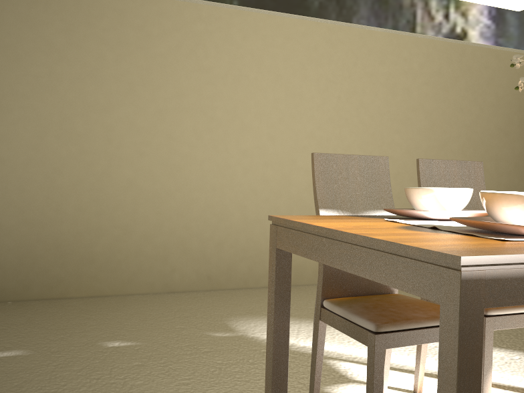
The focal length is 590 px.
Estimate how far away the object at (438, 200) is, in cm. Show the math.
Endpoints: (406, 196), (471, 196)
Real span ≈ 22.6 cm
Span in pixels = 471 - 406 = 65 px
Depth = focal length * real span / span in pixels = 590 * 22.6 / 65 = 205.1 cm
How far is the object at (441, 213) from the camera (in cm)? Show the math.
Endpoints: (389, 212), (487, 214)
Real span ≈ 33.7 cm
Span in pixels = sqrt((487 - 389)^2 + (214 - 212)^2) = 98 px
Depth = focal length * real span / span in pixels = 590 * 33.7 / 98 = 202.9 cm
